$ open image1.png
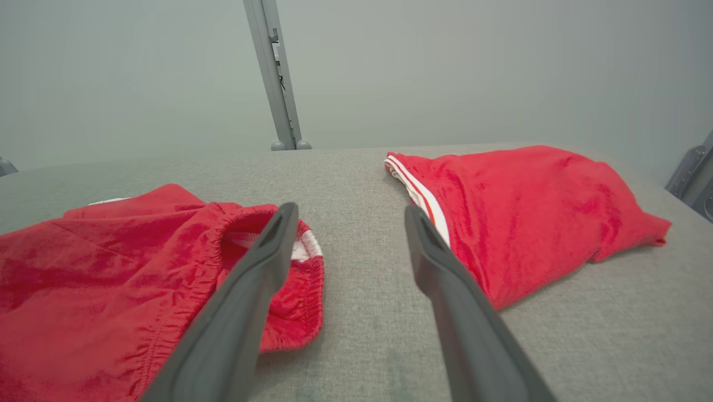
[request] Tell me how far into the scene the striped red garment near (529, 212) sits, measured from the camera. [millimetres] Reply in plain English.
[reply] Around 226 mm.
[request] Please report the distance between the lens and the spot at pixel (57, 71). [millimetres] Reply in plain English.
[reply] Its depth is about 671 mm.
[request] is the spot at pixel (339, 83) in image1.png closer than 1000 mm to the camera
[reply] yes
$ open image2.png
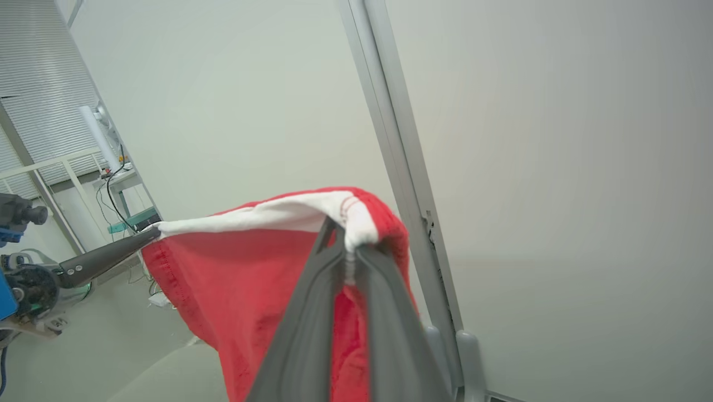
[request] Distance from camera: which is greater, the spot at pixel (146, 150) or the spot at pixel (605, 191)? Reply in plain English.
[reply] The spot at pixel (146, 150) is further.
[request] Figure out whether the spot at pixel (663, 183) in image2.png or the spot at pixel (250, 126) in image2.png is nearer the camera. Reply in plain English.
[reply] Going with the spot at pixel (663, 183) in image2.png.
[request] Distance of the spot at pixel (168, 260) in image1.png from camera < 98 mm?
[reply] no
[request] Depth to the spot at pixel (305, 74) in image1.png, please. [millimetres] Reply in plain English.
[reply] About 636 mm.
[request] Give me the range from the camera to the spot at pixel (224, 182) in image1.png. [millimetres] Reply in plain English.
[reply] It's about 338 mm away.
